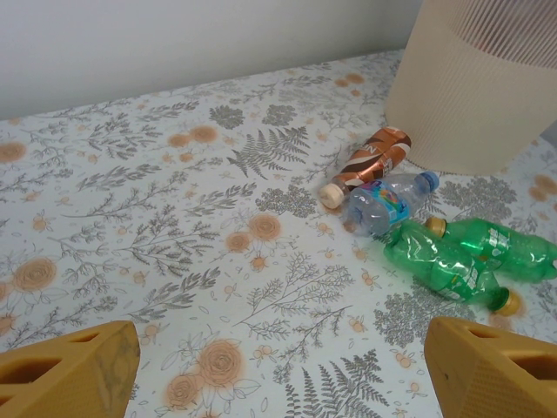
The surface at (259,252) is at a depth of 0.42 metres.
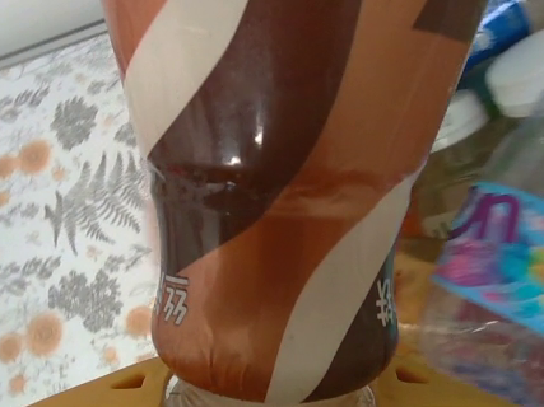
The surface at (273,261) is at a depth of 0.06 metres.
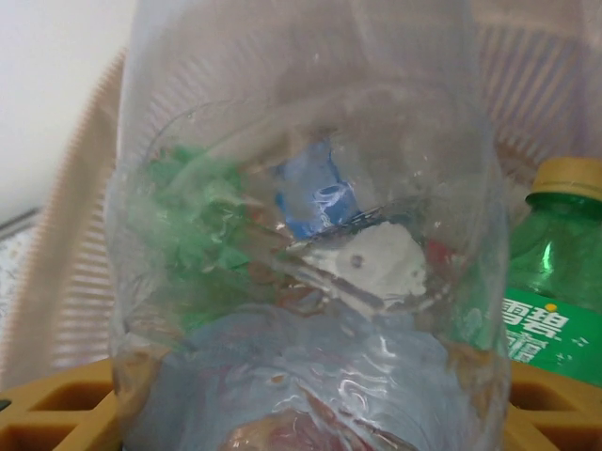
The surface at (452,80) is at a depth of 0.17 metres.
